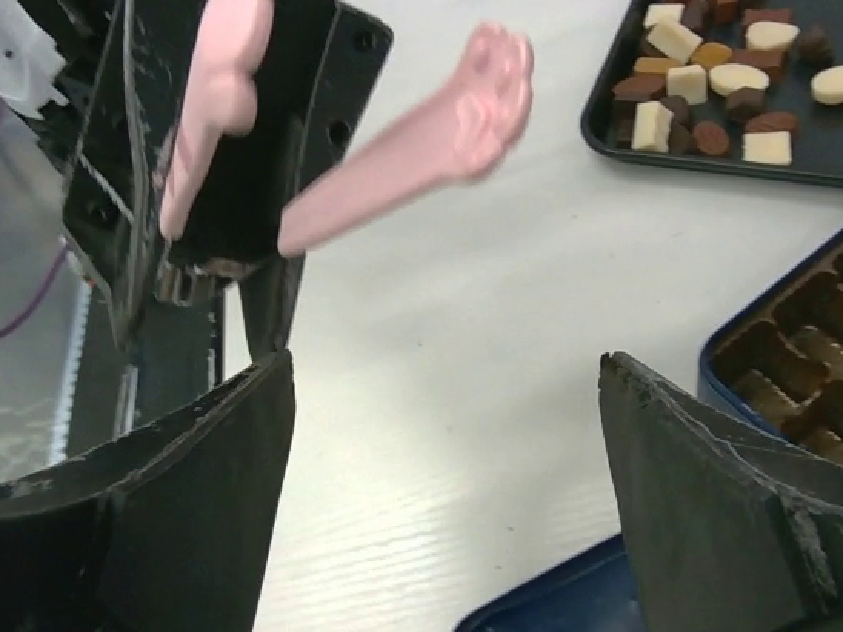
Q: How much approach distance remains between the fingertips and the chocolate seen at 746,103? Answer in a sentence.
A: The approach depth from the fingertips to the chocolate seen at 746,103 is about 30.2 centimetres.
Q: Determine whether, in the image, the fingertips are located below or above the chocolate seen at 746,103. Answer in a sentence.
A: The fingertips appear below the chocolate seen at 746,103 in the image.
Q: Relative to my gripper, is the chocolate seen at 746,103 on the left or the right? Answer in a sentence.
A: To line up with the chocolate seen at 746,103, the gripper must shift right.
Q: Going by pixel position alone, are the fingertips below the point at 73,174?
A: Yes.
